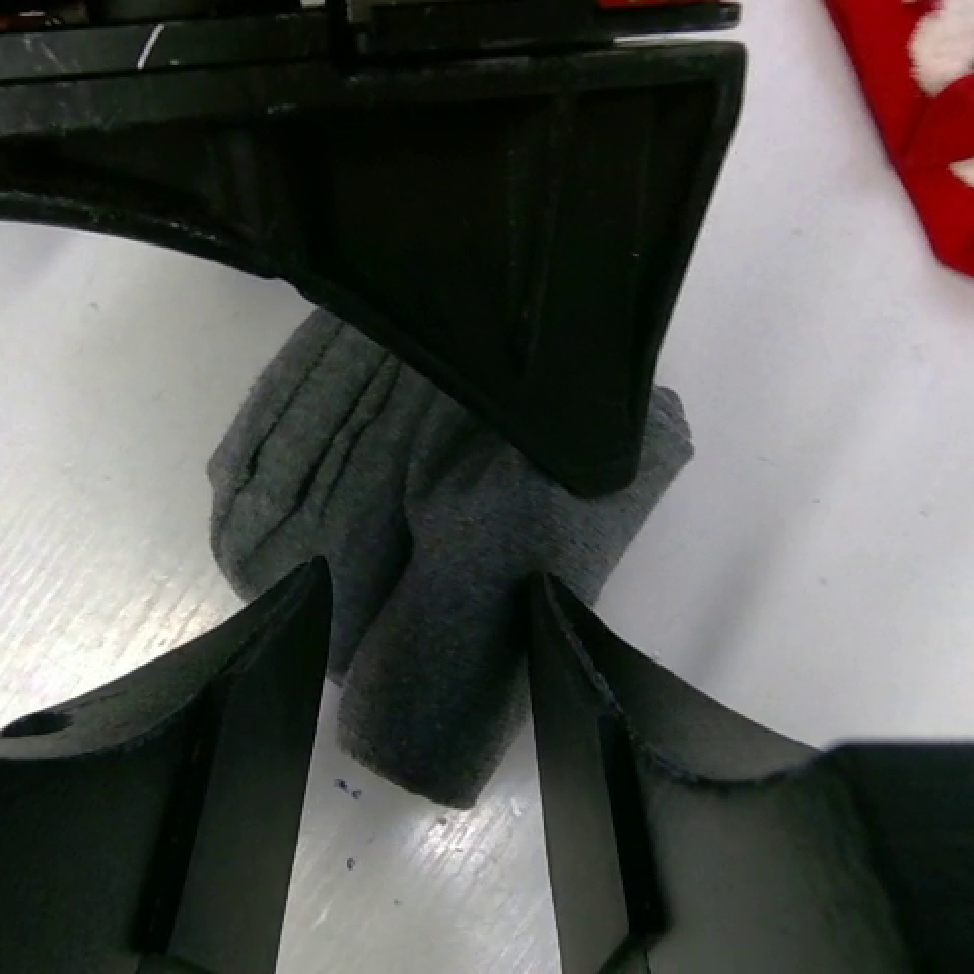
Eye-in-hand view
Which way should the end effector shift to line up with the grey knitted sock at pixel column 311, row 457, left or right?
left
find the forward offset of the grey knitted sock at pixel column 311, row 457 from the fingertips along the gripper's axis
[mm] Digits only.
22
